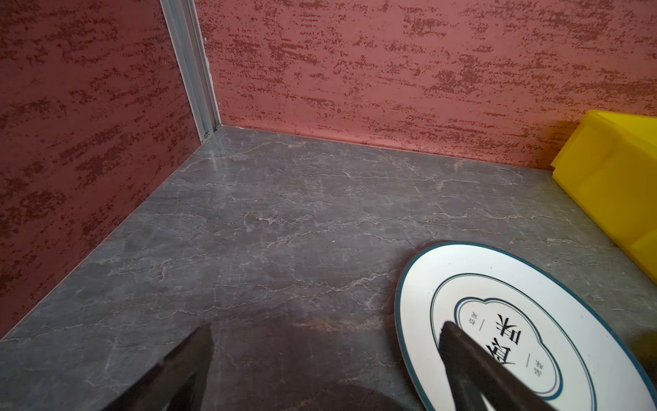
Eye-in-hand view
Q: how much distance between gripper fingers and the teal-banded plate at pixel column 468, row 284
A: My estimate: 7.7 inches.
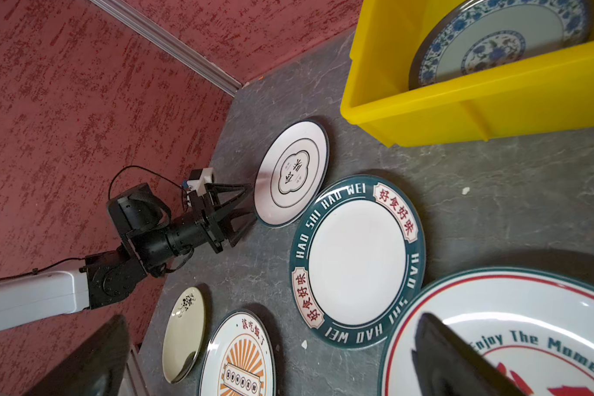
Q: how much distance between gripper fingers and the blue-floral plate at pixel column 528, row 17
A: My estimate: 14.4 inches.
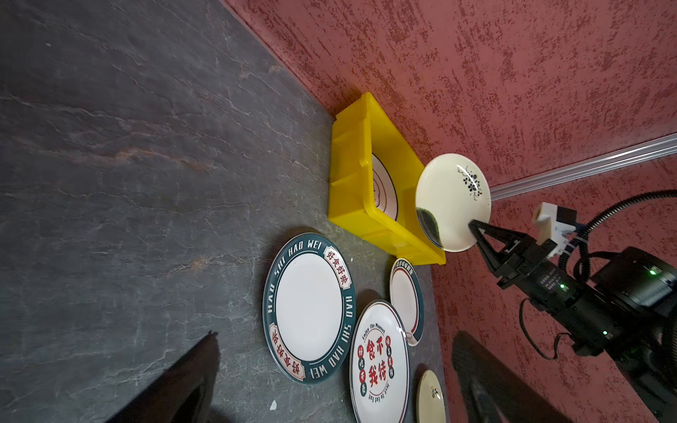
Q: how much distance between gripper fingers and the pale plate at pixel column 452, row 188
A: My estimate: 15.2 inches.
